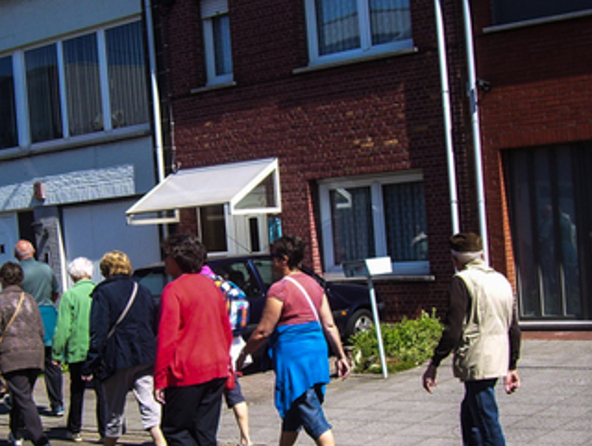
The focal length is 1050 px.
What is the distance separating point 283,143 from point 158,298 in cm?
449

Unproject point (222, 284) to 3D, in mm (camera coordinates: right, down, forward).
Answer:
(-587, 490, 8420)

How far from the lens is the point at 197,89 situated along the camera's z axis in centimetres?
1668

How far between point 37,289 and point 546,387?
18.0 feet

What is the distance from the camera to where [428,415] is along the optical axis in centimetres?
932

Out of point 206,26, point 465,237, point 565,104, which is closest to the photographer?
point 465,237

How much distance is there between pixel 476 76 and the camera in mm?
14073

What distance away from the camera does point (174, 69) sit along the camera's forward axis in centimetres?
1699

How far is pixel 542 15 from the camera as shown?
13770 millimetres

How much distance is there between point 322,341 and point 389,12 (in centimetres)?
887

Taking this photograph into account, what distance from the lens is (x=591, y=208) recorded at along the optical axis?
13553mm

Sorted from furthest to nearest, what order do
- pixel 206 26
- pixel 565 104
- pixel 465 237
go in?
pixel 206 26
pixel 565 104
pixel 465 237

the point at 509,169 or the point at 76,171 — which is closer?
the point at 509,169

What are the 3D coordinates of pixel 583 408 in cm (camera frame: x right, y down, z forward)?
(245, 158, 904)

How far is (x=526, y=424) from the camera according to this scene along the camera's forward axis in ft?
28.0

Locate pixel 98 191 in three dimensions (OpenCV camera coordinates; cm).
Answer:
(-341, -55, 1814)

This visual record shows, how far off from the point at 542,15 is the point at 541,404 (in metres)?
6.20

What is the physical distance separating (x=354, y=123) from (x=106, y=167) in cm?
510

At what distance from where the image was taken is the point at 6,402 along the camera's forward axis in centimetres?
1173

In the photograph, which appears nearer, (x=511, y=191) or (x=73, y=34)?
(x=511, y=191)

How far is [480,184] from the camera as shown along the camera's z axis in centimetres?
1398

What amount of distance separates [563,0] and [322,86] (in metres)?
3.53

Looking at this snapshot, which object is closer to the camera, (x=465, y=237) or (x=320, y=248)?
(x=465, y=237)
